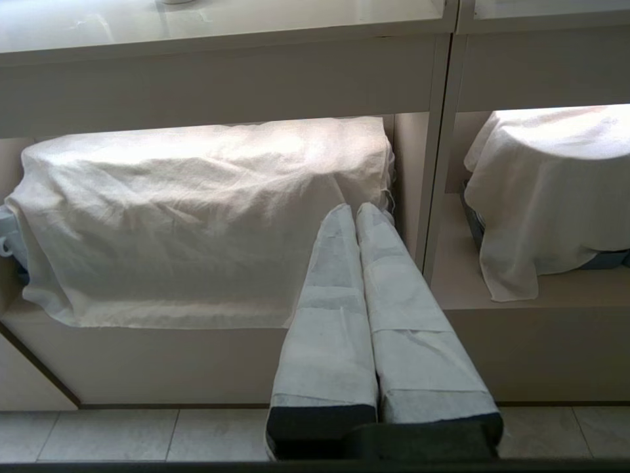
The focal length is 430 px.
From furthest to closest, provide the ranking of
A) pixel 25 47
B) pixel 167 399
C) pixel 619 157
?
pixel 167 399
pixel 619 157
pixel 25 47

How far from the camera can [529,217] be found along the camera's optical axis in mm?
730

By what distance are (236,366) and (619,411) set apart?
0.913 m

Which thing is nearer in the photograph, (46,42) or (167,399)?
(46,42)

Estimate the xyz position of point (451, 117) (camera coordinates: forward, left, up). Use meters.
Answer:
(0.516, -0.165, 0.144)

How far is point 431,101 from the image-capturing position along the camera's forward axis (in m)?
0.503

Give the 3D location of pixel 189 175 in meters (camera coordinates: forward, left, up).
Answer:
(0.808, 0.235, 0.115)

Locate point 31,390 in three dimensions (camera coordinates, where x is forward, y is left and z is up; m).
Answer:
(1.021, 0.682, -0.371)

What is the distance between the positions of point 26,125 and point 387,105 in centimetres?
45.3

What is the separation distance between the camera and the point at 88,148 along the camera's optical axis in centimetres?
86.4

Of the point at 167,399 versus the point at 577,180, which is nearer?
the point at 577,180

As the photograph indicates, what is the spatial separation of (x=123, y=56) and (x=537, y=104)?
0.474 m

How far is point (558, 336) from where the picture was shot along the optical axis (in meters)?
0.820

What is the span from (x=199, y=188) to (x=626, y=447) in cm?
108.5

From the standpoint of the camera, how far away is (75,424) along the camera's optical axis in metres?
1.095

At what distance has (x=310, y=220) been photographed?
2.455 ft

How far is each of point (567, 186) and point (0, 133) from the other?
2.736ft

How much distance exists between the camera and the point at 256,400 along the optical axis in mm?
1050

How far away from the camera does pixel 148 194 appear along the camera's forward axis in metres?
0.801

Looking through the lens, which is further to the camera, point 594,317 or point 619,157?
point 594,317

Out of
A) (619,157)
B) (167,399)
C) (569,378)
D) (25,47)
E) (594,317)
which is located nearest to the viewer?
(25,47)

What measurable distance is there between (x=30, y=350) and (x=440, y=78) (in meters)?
0.974

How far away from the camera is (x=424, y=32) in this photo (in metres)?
0.443
